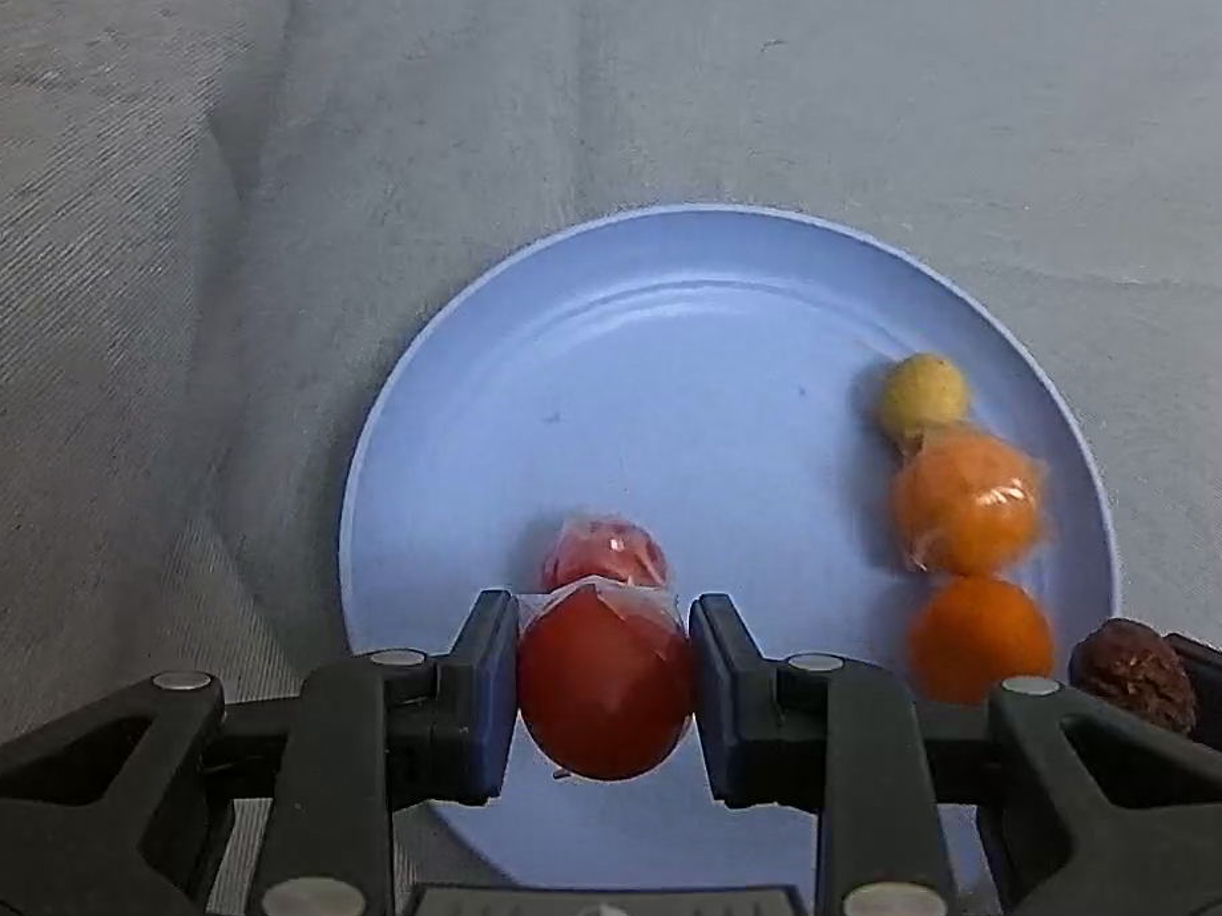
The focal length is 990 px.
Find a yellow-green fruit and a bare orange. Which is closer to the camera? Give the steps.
Yellow-green fruit: at (920, 392), depth ~ 26.1 cm
Bare orange: at (983, 636), depth ~ 22.3 cm
Compare the depths: 22.3 < 26.1
Answer: bare orange
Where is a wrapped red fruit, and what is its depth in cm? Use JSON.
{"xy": [600, 548], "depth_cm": 22.6}
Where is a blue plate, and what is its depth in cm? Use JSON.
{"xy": [641, 341], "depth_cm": 27.9}
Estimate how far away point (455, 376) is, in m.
0.259
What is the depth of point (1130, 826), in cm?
6.5
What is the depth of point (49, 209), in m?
0.166
